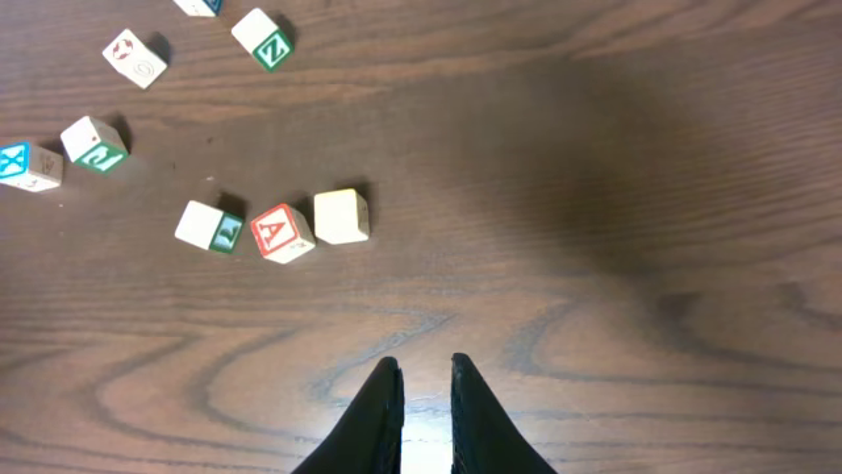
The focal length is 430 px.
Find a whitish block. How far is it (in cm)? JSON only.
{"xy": [126, 53], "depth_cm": 35.5}
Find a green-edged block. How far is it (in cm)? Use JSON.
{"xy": [226, 235], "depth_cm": 32.2}
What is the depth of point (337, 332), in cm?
30.6
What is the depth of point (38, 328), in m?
0.351
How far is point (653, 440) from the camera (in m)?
0.259
